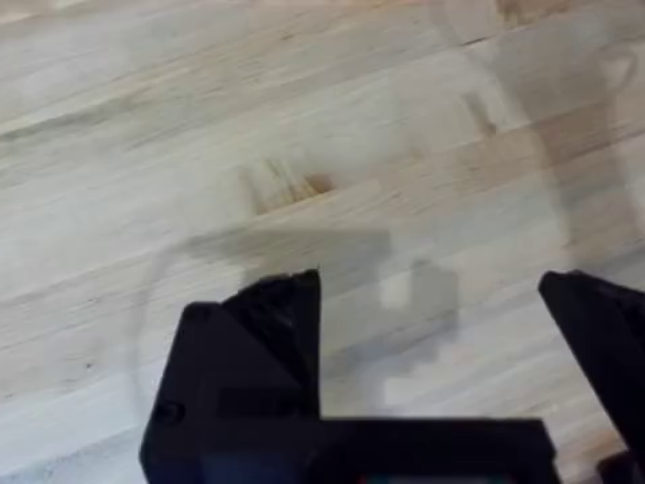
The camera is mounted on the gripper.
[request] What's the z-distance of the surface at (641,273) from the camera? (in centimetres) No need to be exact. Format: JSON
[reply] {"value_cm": 47}
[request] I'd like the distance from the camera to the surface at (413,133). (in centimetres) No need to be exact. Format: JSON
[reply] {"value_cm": 45}
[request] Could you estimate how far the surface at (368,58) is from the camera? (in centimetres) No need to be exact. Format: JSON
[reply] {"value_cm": 46}
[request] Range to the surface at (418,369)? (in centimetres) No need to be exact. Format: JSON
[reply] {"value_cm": 44}
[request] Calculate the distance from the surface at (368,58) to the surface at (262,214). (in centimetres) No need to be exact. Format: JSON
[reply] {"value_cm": 18}
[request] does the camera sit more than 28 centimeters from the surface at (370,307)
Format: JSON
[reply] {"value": true}
